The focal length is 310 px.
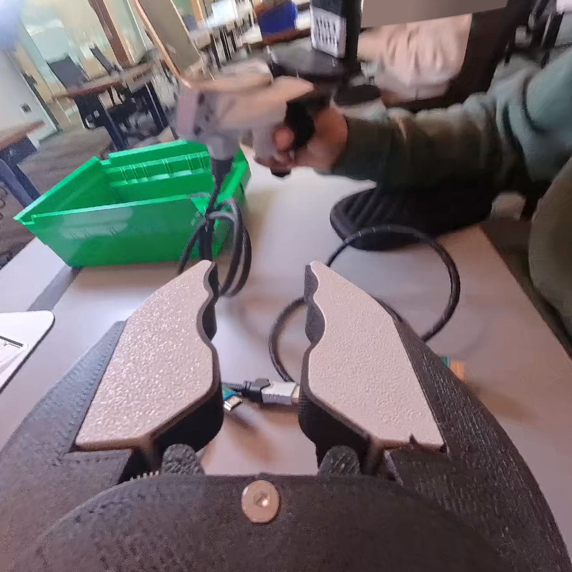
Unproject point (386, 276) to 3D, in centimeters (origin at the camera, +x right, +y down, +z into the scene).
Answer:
(10.8, -1.1, 35.6)

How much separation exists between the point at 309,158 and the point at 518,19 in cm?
88.5

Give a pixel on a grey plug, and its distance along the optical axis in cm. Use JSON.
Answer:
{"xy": [275, 394], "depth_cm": 25.6}

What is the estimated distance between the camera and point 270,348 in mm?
300

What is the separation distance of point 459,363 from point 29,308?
0.54 m

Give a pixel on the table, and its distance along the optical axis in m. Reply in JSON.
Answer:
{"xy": [293, 204], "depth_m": 0.506}

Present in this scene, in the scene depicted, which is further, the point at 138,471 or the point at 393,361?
the point at 393,361

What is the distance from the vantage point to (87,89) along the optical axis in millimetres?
2652

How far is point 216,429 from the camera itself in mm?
76

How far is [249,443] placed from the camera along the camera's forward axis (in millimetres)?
246

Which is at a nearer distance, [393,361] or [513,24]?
[393,361]

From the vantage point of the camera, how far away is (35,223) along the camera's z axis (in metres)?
0.42

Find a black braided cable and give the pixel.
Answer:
(454, 287)

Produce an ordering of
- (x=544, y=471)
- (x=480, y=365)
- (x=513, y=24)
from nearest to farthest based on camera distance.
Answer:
(x=544, y=471), (x=480, y=365), (x=513, y=24)

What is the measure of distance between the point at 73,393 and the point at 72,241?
470 millimetres

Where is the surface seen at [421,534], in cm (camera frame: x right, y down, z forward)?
(2.0, 3.7, 4.8)

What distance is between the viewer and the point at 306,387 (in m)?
0.07

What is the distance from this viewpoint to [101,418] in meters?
0.06

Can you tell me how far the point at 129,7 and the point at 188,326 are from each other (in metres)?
6.71

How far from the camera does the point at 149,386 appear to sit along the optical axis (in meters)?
0.07
